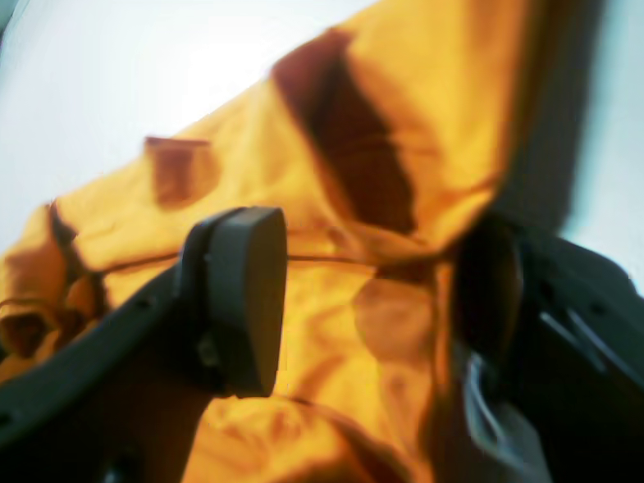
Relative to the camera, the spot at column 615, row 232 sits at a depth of 8 centimeters.
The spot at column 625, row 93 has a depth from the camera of 8 centimeters.
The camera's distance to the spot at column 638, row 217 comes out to 8 centimeters.
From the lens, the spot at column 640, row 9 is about 8 centimeters away.
